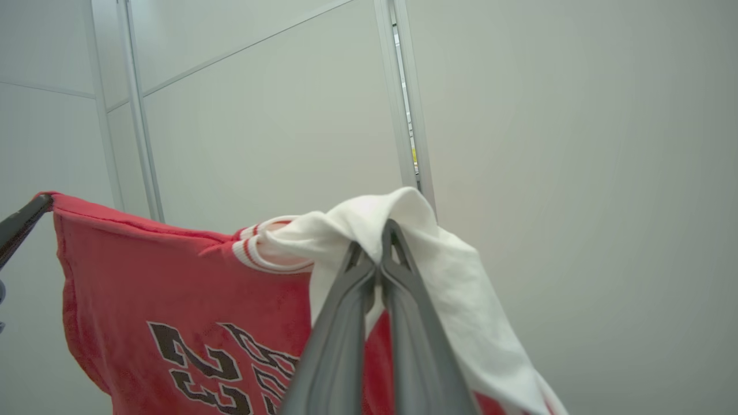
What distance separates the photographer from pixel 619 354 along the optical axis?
48.5 centimetres

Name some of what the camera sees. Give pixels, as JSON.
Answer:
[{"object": "white sleeve", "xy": [404, 216]}]

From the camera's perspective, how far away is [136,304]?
21.1 centimetres

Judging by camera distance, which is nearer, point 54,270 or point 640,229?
point 640,229

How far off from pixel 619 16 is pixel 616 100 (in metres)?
0.125

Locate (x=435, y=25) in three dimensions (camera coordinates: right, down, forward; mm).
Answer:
(120, -323, 504)

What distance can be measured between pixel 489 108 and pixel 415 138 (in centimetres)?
13.9

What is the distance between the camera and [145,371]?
245 mm

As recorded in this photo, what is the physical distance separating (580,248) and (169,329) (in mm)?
587

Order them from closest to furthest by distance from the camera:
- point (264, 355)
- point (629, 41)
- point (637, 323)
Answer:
1. point (264, 355)
2. point (629, 41)
3. point (637, 323)

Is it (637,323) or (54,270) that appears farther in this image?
(54,270)

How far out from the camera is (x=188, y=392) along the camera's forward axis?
0.793 ft

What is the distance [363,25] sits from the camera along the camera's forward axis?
55.1cm

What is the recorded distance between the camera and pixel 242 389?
21.5 centimetres

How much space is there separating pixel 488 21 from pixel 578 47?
148 mm

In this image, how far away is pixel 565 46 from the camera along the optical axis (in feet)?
1.463

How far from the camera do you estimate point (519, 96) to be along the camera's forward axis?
1.579ft

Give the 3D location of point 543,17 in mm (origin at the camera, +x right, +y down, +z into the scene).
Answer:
(283, -306, 448)
